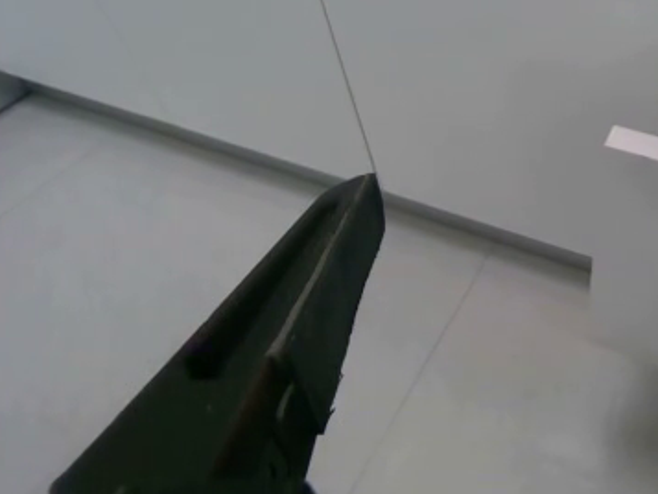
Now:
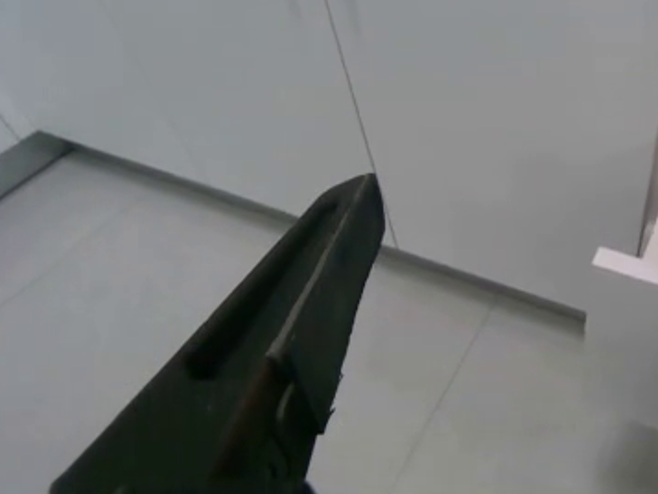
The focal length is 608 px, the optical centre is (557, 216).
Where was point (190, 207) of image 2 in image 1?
[158, 153]
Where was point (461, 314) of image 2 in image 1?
[454, 265]
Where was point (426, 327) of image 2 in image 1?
[415, 278]
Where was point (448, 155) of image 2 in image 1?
[433, 71]
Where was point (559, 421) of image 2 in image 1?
[562, 380]
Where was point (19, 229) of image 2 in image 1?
out of view
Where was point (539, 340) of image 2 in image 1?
[540, 292]
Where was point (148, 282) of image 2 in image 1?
[110, 233]
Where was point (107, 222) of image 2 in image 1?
[67, 169]
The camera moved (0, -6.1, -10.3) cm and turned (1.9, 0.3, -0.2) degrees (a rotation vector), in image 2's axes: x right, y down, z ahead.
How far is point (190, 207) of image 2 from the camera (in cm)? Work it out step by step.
Match in image 1: (158, 153)
Lens distortion: small
Without the rotation = (158, 153) rotated by (-1.9, -0.3, 0.2) degrees = (155, 172)
Shift in x = 155 − 190 = -35 px
Pixels from centre = 155 − 557 = -402 px
Depth = (focal length × move right − pixels from centre × move ahead) ÷ shift = (608 × 0 − (-402) × (-10.3)) ÷ (-35) = (0 − 4140.6) ÷ (-35) = -4140.6 ÷ (-35) = 118.3 cm
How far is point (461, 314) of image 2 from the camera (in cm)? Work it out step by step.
Match in image 1: (454, 265)
Lens distortion: small
Without the rotation = (454, 265) rotated by (-1.9, -0.3, 0.2) degrees = (450, 285)
Shift in y = 285 − 314 = -29 px
Pixels from centre = 285 − 216 = 69 px
Depth = (focal length × move down − pixels from centre × move ahead) ÷ shift = (608 × (-6.1) − 69 × (-10.3)) ÷ (-29) = (-3708.8 − (-710.7)) ÷ (-29) = -2998.1 ÷ (-29) = 103.4 cm
